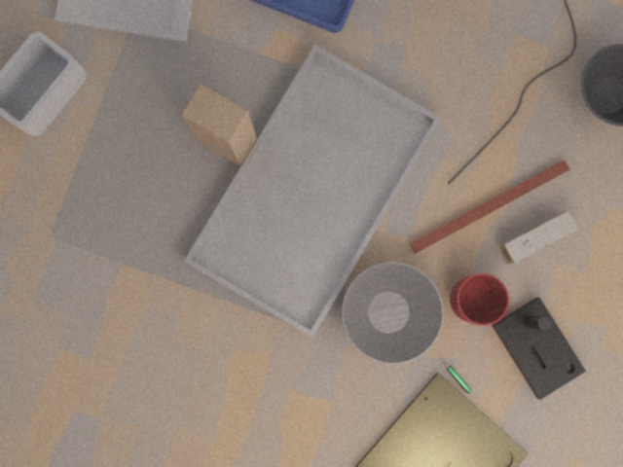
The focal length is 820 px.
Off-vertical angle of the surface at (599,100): 90 deg
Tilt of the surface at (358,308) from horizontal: 52 deg
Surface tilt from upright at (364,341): 34 deg
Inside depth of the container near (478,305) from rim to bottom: 2.2 inches
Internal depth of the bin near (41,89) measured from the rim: 1.9 inches
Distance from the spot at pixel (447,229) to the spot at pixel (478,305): 3.8 inches
